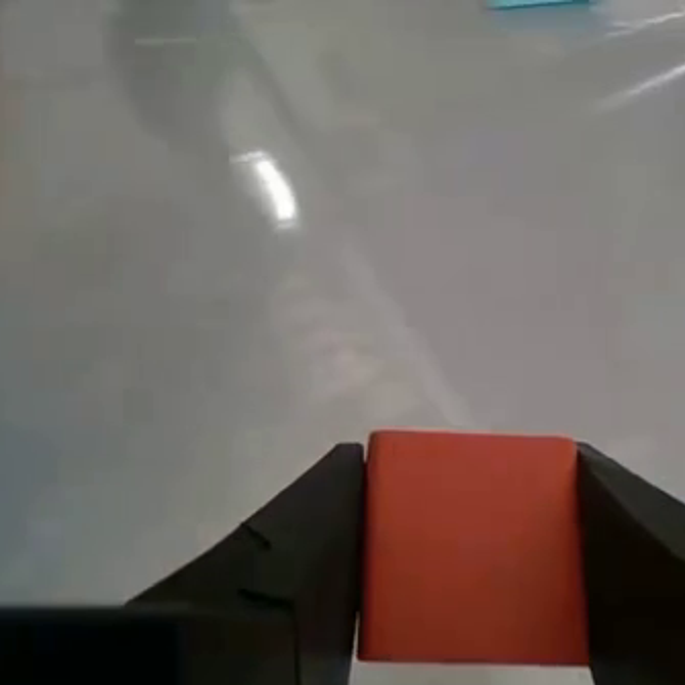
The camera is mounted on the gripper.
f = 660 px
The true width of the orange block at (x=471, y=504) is 3 centimeters.
